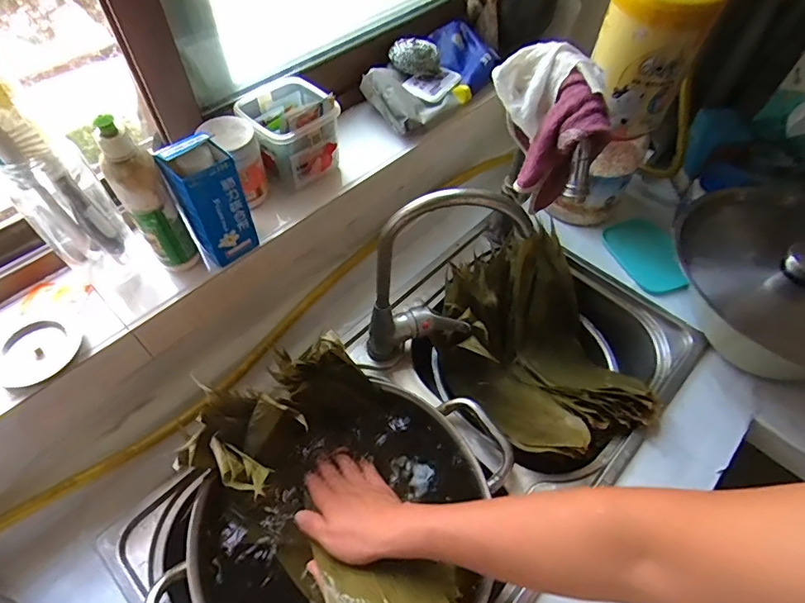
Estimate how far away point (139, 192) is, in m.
0.46
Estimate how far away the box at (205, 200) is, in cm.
50.4
